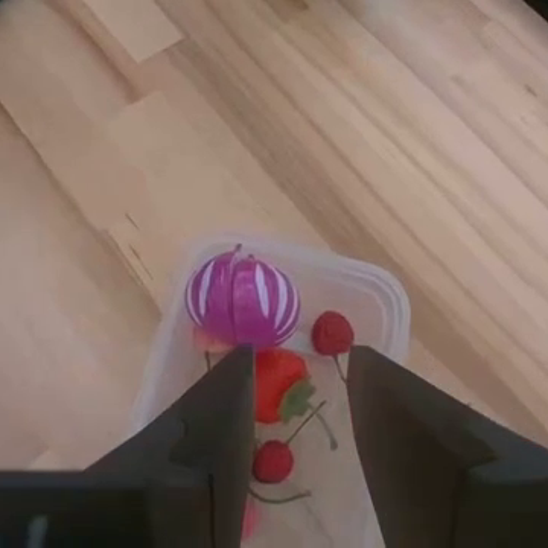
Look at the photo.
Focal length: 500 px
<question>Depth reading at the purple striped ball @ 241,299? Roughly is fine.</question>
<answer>Roughly 224 mm from the viewpoint.</answer>
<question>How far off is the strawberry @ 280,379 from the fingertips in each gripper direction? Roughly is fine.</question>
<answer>1 mm to the left, 84 mm down and 127 mm forward from the fingertips.</answer>
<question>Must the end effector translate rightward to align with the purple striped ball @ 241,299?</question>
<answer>Nope</answer>
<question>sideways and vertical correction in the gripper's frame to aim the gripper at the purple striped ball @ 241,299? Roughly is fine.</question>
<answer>The alignment correction needed for the purple striped ball @ 241,299 in gripper coordinates is 20 mm to the left and 32 mm down.</answer>
